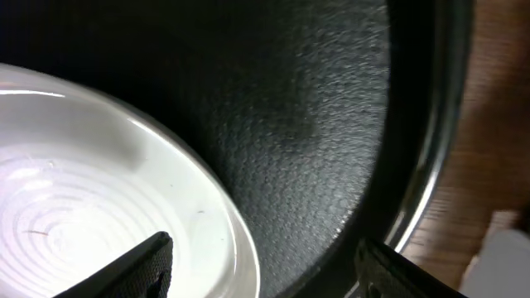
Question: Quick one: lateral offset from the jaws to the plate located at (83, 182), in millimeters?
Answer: Estimate: 80 mm to the left.

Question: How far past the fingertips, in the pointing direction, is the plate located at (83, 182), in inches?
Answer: Around 1.2 in to go.

